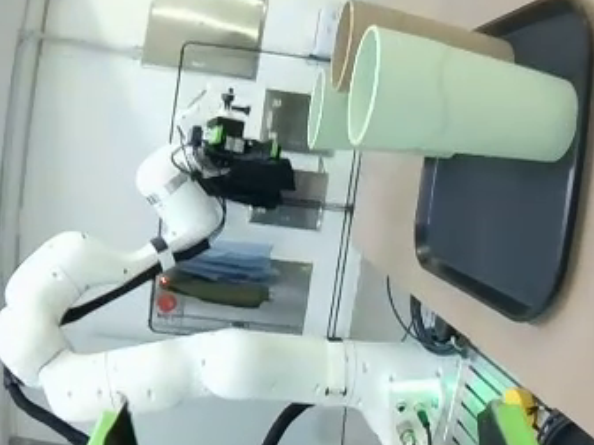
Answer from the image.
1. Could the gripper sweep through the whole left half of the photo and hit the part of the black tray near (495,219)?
no
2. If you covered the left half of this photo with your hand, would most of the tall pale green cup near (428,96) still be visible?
yes
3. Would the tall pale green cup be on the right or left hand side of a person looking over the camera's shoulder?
right
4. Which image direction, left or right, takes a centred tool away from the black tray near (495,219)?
left
